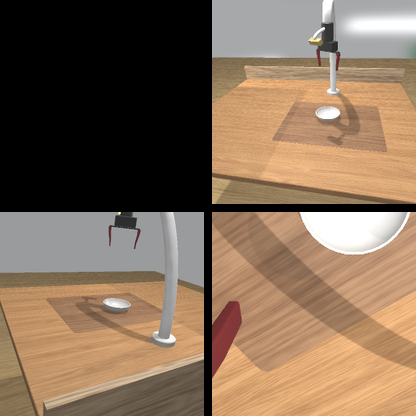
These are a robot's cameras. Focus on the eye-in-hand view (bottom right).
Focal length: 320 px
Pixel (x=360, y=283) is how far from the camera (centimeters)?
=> 46.8 cm.
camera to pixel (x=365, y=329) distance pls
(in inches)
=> 20.1 in.
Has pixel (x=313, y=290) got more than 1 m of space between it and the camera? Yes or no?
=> No.
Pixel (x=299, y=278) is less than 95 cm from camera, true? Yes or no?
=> Yes.
